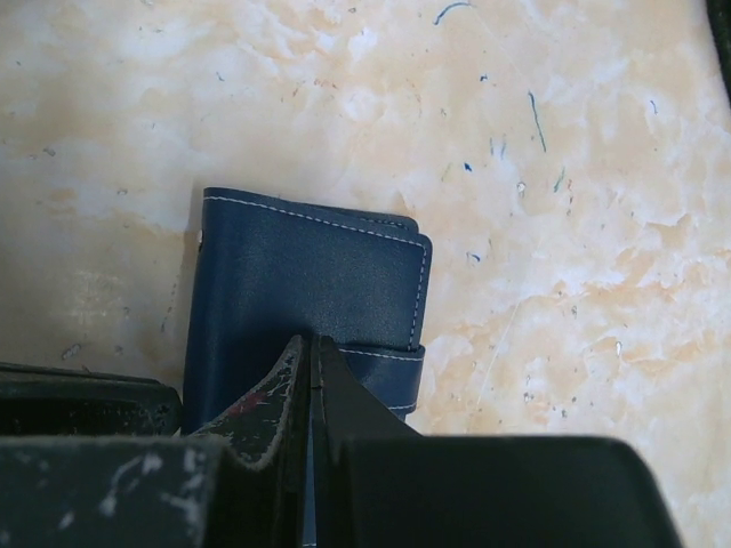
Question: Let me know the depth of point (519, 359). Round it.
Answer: 20 cm.

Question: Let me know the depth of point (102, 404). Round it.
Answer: 12 cm.

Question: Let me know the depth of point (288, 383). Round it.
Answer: 10 cm.

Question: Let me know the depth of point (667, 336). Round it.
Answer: 23 cm.

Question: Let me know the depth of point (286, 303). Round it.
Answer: 15 cm.

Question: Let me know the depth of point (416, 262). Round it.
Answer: 17 cm.

